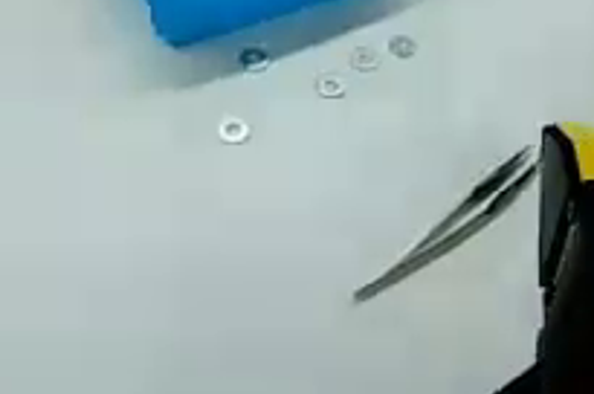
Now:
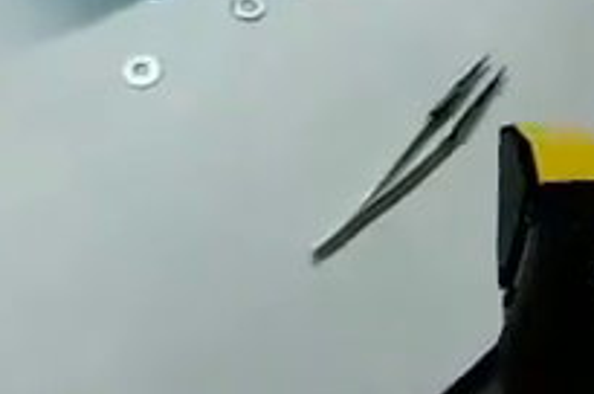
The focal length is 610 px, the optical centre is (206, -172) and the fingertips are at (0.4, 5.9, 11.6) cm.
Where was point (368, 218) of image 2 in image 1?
[408, 270]
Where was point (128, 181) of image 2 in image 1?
[209, 222]
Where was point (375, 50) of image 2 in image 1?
[434, 132]
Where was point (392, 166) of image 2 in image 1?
[433, 229]
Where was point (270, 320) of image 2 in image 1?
[313, 349]
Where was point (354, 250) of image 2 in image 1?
[392, 296]
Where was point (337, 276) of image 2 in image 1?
[375, 318]
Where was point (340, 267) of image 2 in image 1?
[378, 310]
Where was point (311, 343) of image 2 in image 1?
[344, 372]
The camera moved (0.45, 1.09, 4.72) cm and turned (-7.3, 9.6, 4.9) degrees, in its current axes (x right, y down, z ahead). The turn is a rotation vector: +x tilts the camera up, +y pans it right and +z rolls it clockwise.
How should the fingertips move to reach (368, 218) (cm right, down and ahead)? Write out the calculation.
Same point in image 1: (408, 270)
Lens distortion: too large to triangulate
Depth by eye ≈ 18.9 cm
Right of the camera ≈ 6.1 cm
Down from the camera ≈ 14.6 cm
Offset = (right, down, depth) - fingertips = (6.1, 14.6, 18.9) - (0.4, 5.9, 11.6) = (5.7, 8.7, 7.3) cm
Would closing now pinch that exact spot? no
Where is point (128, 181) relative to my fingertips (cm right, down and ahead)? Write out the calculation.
Same point in image 1: (209, 222)
Lens distortion: too large to triangulate
Depth by eye ≈ 20.1 cm
Right of the camera ≈ -2.9 cm
Down from the camera ≈ 13.3 cm
Offset = (right, down, depth) - fingertips = (-2.9, 13.3, 20.1) - (0.4, 5.9, 11.6) = (-3.3, 7.4, 8.5) cm
Would closing now pinch that exact spot? no
